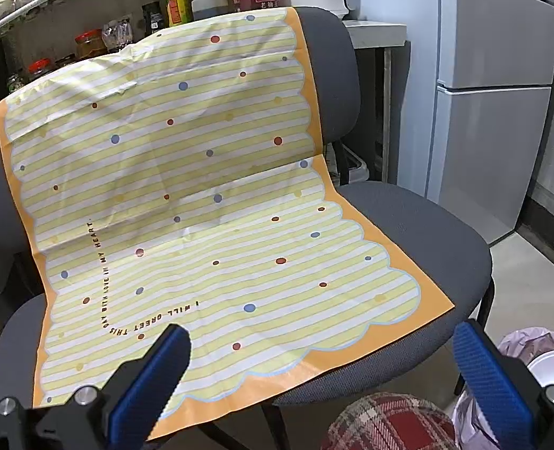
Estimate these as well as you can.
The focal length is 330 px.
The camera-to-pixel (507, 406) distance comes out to 59 mm.
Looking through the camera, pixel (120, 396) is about 70 mm away.
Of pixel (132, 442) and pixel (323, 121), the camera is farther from pixel (323, 121).
